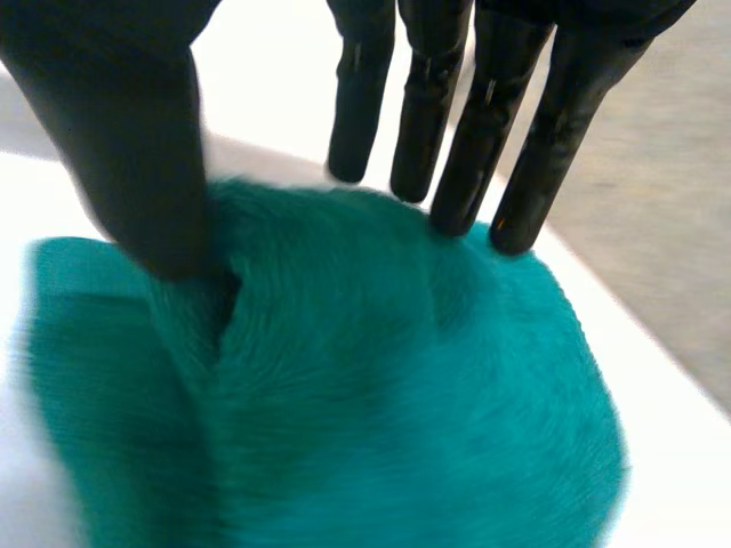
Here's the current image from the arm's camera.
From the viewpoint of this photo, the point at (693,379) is 21 inches away.
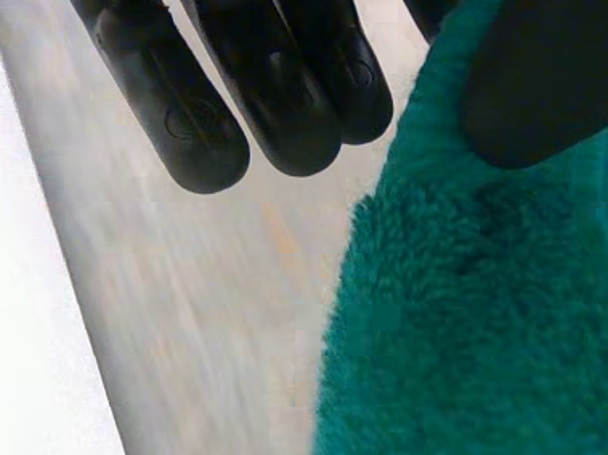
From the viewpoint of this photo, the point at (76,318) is 27 inches away.
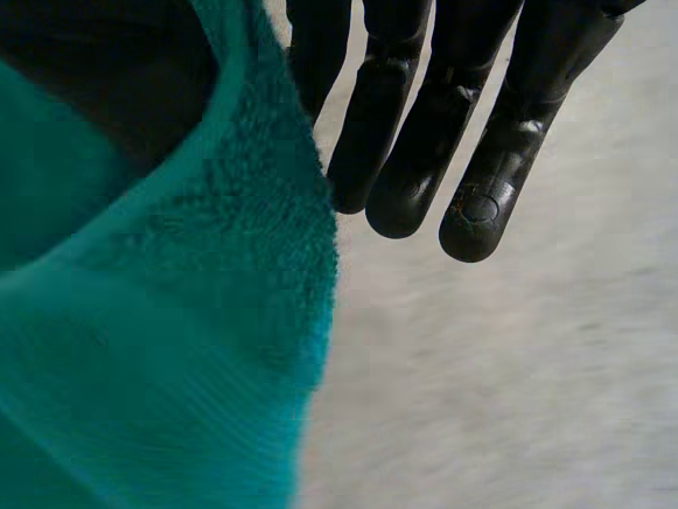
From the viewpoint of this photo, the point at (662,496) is 21 inches away.
